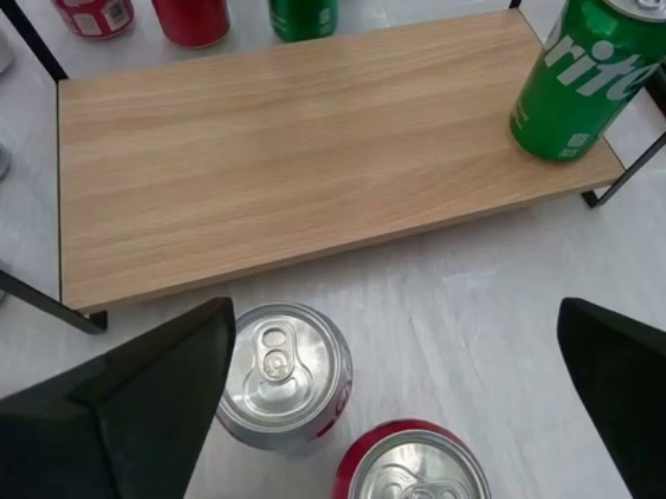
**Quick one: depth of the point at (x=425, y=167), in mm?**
321 mm.

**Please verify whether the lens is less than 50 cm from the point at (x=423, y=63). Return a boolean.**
True

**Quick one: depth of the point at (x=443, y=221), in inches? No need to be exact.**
12 in.

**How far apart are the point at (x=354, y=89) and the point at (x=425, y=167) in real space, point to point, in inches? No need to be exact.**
4 in.

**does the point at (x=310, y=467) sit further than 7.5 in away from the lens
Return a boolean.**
True

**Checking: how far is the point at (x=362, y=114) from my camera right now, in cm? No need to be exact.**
34 cm.

